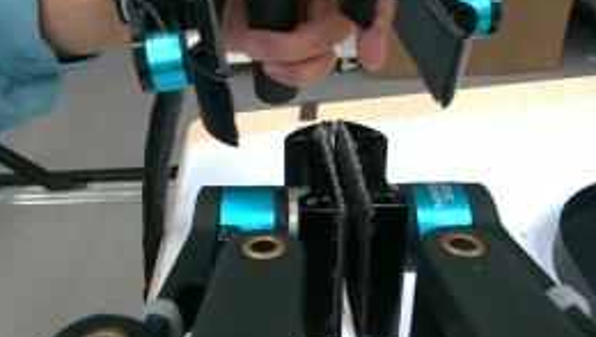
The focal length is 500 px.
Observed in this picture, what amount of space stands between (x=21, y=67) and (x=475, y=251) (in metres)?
0.271

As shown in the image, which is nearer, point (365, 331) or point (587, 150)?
point (365, 331)

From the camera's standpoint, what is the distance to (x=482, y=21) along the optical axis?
0.479 feet

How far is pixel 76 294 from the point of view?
1388 mm

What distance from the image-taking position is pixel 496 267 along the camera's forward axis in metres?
0.066

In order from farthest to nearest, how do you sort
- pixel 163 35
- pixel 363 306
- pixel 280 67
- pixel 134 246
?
1. pixel 134 246
2. pixel 280 67
3. pixel 163 35
4. pixel 363 306

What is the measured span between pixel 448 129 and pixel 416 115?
0.044 m

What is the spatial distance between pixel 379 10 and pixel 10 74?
0.205m

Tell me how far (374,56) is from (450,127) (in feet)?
1.134

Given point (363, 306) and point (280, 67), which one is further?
point (280, 67)

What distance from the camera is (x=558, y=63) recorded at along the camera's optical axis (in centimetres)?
191.6

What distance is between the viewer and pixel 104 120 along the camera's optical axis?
2126 mm

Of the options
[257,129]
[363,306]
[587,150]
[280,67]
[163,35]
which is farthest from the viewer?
[257,129]

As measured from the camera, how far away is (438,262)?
0.224 feet

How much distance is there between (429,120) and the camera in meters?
0.550

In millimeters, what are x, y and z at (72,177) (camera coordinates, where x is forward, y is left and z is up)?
(1782, 821, -33)

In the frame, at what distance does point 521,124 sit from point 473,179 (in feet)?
0.368

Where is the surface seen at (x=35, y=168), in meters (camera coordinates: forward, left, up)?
(1.752, 0.943, 0.000)

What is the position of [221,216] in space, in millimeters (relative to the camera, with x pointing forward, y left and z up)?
(89, 14, -8)

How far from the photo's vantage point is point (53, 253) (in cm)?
153.2

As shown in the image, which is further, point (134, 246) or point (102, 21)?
point (134, 246)

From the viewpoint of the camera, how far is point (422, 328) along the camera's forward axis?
7.6 centimetres

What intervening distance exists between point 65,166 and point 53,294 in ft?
2.062
